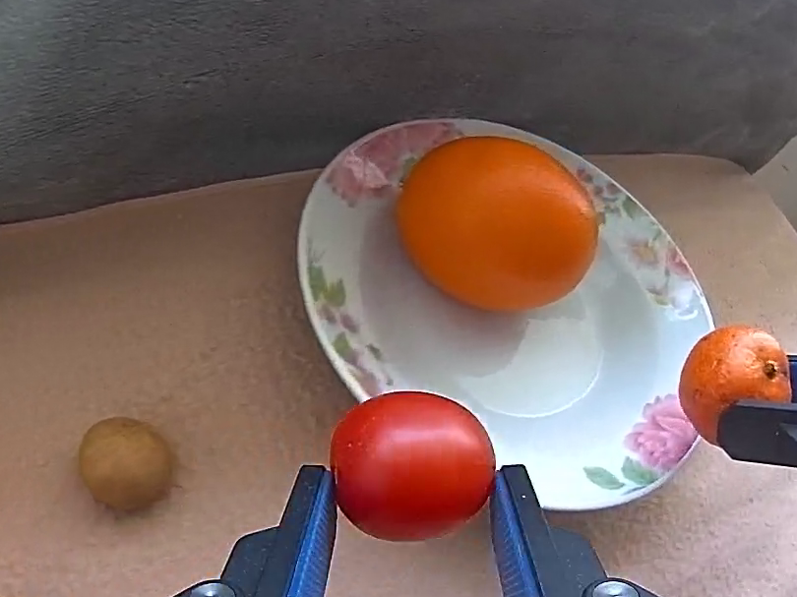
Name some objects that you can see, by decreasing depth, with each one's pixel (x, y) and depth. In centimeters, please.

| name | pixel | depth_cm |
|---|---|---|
| white floral plate | [579, 390] | 23.3 |
| large orange fruit | [496, 223] | 20.0 |

